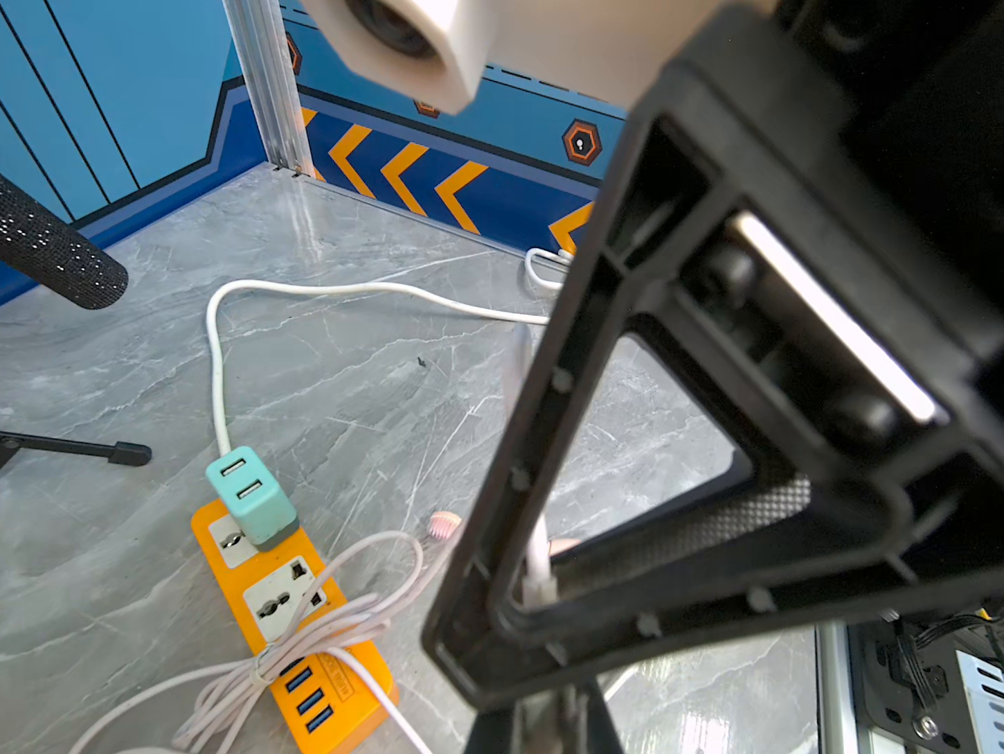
how long the teal USB charger in real life
5.6 cm
Any idea how far the teal USB charger at pixel (250,497) is from the orange power strip at pixel (341,686)?
10.5 cm
